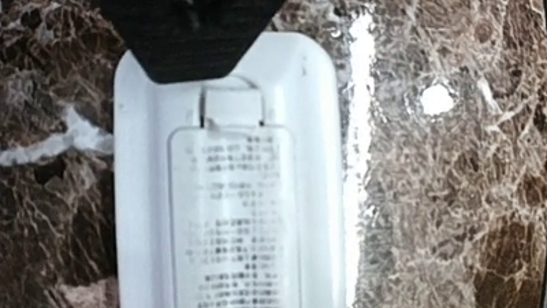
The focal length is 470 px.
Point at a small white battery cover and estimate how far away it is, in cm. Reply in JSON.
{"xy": [227, 164], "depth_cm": 8.8}
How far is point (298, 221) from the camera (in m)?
0.088
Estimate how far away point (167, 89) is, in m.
0.093
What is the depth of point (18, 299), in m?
0.100
